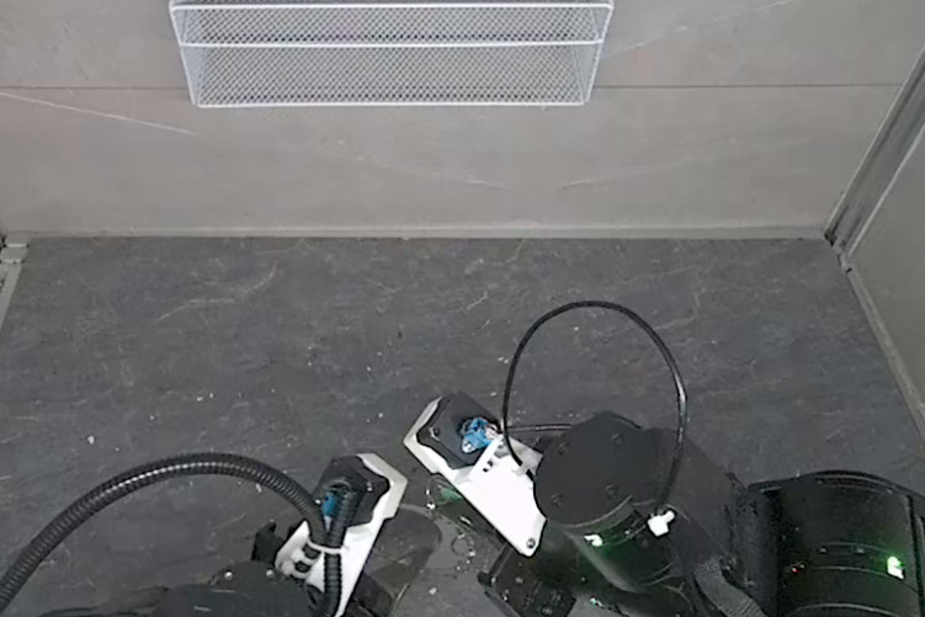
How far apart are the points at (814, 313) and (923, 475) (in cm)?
24.1
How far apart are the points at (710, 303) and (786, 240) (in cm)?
20.0
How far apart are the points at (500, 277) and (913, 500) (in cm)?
80.0
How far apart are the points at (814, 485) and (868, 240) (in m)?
0.990
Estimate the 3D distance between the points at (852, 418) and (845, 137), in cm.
36.4
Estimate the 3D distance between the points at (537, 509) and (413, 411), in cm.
65.3
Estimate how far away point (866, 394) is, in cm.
108.4
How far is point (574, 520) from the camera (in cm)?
38.5
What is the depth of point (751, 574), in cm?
39.3
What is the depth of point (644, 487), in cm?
37.1
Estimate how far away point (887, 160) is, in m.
1.139
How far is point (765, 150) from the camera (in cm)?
116.4
